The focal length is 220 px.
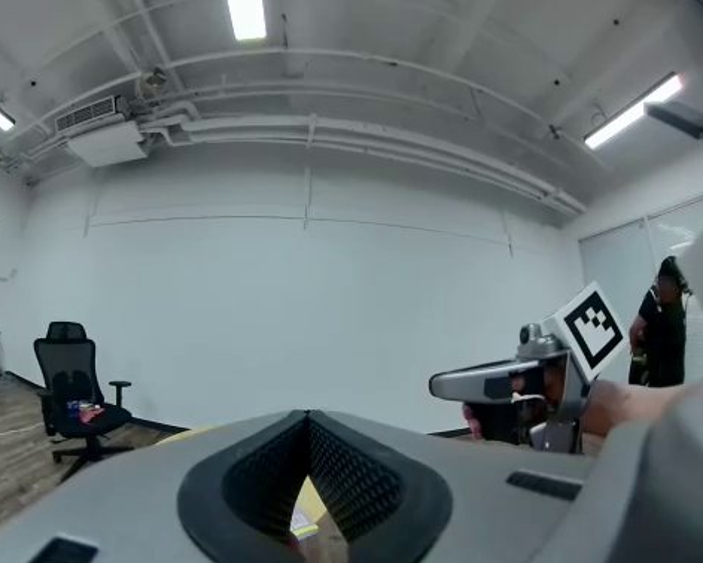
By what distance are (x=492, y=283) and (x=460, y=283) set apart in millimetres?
489

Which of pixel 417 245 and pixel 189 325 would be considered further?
pixel 417 245

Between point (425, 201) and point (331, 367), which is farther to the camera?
point (425, 201)

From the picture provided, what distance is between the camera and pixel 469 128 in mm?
2630

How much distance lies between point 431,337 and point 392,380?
0.584m

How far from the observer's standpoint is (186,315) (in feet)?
5.546

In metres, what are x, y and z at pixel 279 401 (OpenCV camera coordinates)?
(-0.614, 1.071, 1.754)

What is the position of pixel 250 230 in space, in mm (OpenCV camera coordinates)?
(-942, -513, 2000)

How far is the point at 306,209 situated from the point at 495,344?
255.8 cm

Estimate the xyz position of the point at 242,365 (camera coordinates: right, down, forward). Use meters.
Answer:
(-0.951, 0.743, 1.734)

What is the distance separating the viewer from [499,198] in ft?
9.704

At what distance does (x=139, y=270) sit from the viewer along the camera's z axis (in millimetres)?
1635

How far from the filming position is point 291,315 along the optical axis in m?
1.934

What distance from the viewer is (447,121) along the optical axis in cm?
256.9

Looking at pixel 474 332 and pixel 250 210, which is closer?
pixel 250 210

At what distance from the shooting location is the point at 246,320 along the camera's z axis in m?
1.823

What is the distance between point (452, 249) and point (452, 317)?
753 mm

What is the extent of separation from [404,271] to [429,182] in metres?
1.219

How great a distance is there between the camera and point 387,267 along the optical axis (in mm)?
2258

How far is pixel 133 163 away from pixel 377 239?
120.57 inches

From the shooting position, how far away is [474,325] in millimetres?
2391
